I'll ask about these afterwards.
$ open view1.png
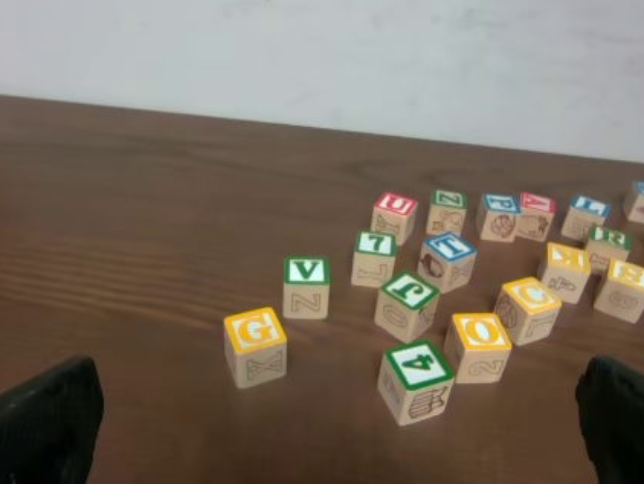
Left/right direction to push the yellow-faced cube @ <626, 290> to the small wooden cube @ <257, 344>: left.
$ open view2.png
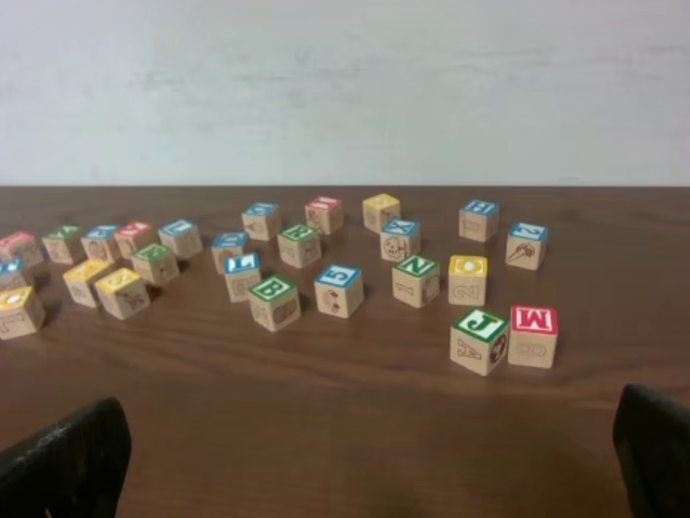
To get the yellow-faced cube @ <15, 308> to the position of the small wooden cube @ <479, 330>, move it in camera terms 36.7 cm to the right, 0.8 cm down and 7.1 cm back.
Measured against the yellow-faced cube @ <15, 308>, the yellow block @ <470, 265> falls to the right in the image.
